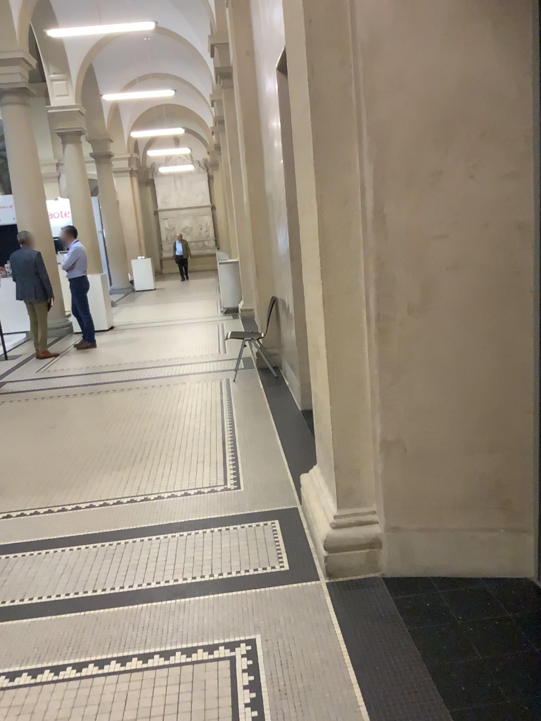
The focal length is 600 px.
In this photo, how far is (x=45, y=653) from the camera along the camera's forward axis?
229 cm

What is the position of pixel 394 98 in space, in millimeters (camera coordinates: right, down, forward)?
(450, -953, 2205)

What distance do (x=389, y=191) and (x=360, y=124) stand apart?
27cm

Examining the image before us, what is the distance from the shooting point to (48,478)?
4023 millimetres

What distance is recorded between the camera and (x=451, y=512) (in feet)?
8.28

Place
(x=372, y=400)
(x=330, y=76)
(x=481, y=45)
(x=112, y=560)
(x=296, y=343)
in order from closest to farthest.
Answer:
(x=481, y=45) < (x=330, y=76) < (x=372, y=400) < (x=112, y=560) < (x=296, y=343)

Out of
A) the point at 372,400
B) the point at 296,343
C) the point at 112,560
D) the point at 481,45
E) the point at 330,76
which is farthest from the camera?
the point at 296,343

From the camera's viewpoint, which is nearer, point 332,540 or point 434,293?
point 434,293

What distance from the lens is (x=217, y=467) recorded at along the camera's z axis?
13.1 feet

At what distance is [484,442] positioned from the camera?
7.99ft

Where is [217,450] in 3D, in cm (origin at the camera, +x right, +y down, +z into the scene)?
(-39, 66, 429)

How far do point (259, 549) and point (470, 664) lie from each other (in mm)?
1146

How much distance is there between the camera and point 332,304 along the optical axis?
2504 millimetres

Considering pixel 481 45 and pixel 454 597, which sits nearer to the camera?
pixel 481 45

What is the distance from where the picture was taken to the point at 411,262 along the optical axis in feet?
7.62

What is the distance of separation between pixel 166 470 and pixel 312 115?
8.31 feet

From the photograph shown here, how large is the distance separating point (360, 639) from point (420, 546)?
1.74 feet

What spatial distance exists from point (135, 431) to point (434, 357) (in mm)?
3060

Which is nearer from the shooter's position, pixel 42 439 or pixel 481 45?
pixel 481 45

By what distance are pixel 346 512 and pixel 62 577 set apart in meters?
1.37

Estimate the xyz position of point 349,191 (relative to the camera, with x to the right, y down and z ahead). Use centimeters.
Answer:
(31, -66, 239)

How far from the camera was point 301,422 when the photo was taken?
4.55 meters

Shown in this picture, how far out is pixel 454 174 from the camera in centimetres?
223
